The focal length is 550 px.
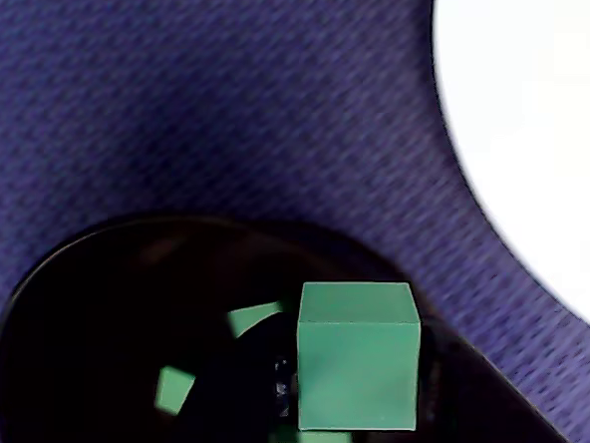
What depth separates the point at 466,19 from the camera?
7.39 inches

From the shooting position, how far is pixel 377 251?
20.8 centimetres

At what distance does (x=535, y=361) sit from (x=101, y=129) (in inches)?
8.31

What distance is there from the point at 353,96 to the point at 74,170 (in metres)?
0.126

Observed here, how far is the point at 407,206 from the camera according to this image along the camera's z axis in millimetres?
204

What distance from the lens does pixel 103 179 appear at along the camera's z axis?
0.730 ft

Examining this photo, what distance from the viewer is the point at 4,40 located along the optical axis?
224 millimetres

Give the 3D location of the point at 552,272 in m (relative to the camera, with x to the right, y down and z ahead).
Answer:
(0.099, 0.020, 0.192)

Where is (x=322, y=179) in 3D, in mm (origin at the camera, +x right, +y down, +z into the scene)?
(10, -16, 205)

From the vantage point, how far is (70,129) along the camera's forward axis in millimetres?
224

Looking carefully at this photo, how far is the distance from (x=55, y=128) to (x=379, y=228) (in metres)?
0.152

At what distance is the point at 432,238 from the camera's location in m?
0.205

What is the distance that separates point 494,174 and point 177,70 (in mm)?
132

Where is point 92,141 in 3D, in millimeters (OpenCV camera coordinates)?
(-90, -35, 222)

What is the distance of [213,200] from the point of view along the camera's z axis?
213mm

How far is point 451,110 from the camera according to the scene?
19.3 cm

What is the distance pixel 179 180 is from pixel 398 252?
91 millimetres
